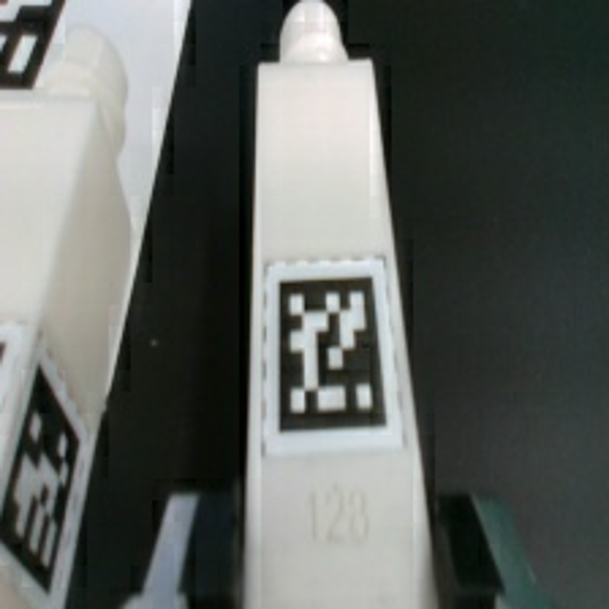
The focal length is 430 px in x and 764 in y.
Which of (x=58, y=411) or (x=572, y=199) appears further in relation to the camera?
(x=572, y=199)

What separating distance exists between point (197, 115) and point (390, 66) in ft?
0.237

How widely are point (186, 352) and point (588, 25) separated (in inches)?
6.78

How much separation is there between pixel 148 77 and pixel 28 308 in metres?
0.087

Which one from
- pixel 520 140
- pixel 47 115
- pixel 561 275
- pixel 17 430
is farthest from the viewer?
pixel 520 140

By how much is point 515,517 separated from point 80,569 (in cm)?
10.0

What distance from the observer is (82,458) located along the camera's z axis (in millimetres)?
100

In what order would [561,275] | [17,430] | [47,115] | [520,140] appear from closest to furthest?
[17,430], [47,115], [561,275], [520,140]

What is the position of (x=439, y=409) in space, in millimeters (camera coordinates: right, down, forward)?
(34, 16, 112)

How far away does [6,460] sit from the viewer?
0.075 m

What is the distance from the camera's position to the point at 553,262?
13.0 cm

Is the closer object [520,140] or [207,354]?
[207,354]

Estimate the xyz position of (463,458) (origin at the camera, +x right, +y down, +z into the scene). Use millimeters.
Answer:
(39, 22, 108)

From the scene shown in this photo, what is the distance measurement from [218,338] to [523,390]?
0.082 metres

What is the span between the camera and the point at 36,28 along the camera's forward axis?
16.5 centimetres

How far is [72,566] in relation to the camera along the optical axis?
0.312 ft

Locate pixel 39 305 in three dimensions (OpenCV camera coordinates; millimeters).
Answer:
(-53, 1, 84)

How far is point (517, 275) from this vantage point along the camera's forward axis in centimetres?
12.8

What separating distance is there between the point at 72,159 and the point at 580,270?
0.139 m

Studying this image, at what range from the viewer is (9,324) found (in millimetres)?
82

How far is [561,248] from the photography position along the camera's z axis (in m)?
0.132

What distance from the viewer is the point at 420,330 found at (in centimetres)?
12.1

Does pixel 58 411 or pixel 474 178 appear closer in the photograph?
pixel 58 411
